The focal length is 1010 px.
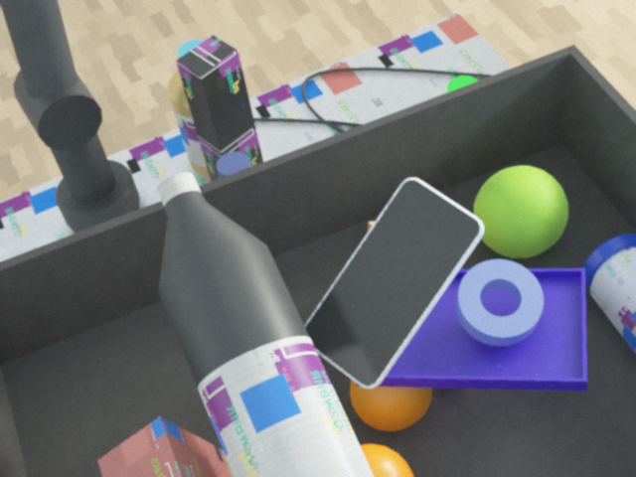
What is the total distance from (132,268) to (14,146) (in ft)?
4.83

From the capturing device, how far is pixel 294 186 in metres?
0.91

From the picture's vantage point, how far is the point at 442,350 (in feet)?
2.61

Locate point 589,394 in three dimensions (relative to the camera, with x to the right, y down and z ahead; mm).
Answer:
(224, 128, 837)

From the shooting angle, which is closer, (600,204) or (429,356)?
(429,356)

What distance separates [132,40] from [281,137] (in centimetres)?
148.6

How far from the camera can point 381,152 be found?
92.1 centimetres

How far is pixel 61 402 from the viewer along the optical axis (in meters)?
0.89

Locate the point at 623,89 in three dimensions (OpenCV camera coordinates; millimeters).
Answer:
(649, -316, 2153)

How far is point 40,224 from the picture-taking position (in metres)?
1.03

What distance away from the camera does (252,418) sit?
0.68m

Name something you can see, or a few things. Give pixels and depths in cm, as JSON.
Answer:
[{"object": "phone", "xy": [393, 281], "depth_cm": 77.5}]

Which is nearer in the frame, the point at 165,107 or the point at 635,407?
the point at 635,407

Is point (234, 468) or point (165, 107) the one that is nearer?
point (234, 468)

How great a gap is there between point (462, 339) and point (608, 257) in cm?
15.3

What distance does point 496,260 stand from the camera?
0.80 m

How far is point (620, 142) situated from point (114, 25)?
1825mm

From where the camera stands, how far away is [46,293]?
88.2 cm
